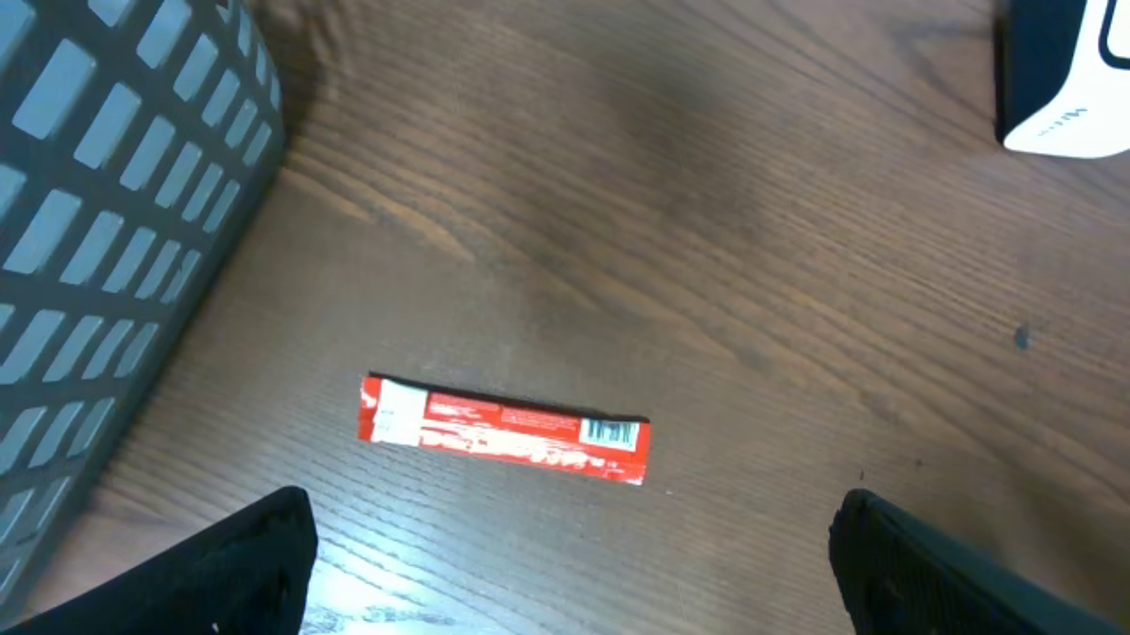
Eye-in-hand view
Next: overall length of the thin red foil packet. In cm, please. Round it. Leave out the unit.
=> 16
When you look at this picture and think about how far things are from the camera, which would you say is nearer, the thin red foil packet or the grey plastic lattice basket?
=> grey plastic lattice basket
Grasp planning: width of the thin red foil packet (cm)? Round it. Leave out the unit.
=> 3
